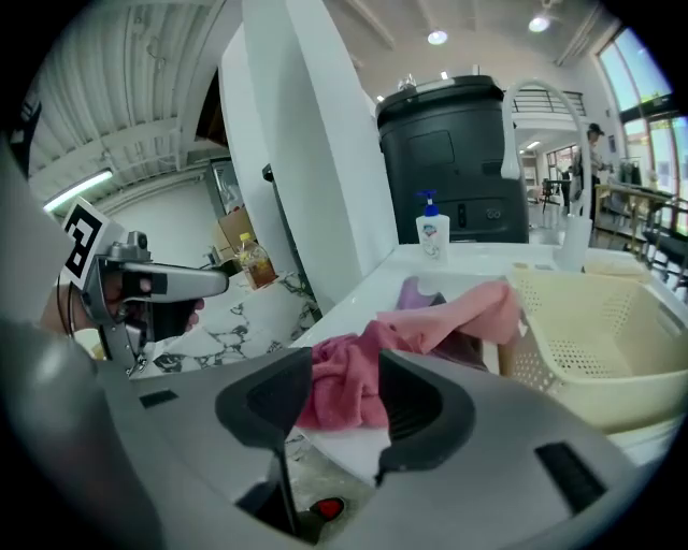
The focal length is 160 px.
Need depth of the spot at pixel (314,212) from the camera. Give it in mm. About 356 millimetres
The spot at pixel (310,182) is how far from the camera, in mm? About 323 millimetres
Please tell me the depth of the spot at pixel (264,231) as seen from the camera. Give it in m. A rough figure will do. About 1.09 metres
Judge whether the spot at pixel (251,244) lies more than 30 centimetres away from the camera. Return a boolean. True
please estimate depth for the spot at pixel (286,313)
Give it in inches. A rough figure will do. About 19 inches
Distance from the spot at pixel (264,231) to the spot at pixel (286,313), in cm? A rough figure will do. About 84 centimetres
